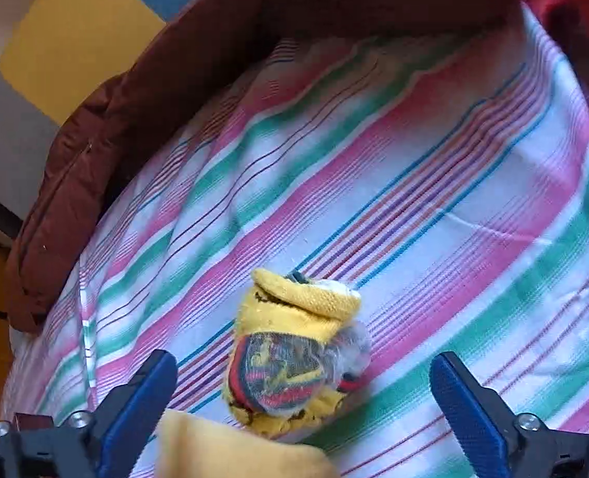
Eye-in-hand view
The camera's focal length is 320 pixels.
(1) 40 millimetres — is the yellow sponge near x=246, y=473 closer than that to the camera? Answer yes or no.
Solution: No
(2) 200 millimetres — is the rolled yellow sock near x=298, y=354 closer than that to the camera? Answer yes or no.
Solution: Yes
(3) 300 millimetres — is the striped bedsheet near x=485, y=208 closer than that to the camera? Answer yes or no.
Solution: Yes
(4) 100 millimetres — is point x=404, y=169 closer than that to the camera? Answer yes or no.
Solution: No
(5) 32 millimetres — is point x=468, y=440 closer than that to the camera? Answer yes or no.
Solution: No
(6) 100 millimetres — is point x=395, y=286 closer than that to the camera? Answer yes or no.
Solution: No
